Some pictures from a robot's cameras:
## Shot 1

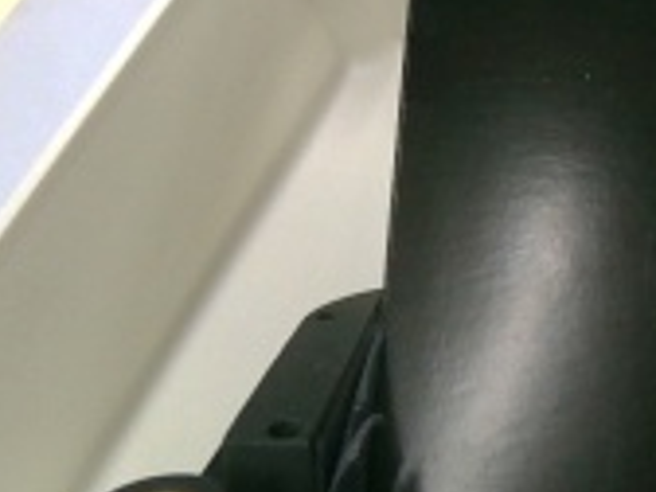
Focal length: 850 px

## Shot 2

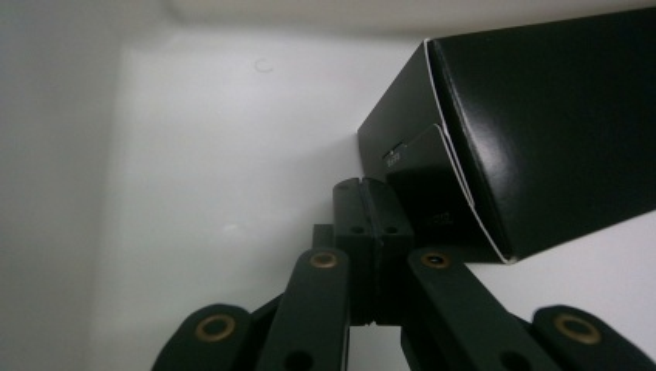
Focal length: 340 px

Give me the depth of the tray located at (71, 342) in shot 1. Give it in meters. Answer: Around 0.267 meters.
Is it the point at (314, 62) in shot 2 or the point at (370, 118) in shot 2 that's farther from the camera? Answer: The point at (314, 62) in shot 2, I'd say.
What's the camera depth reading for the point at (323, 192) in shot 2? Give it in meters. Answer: It's about 0.120 meters away.
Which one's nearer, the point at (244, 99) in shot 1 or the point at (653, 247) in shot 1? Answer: Should be the point at (653, 247) in shot 1.
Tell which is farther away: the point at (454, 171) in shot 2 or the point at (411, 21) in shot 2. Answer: Farther: the point at (411, 21) in shot 2
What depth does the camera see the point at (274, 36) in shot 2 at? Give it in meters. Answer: The depth is 0.127 meters.
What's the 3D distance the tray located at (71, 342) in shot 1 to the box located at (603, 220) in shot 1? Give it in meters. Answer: 0.207 meters
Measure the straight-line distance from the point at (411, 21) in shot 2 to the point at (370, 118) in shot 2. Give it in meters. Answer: My estimate is 0.062 meters.
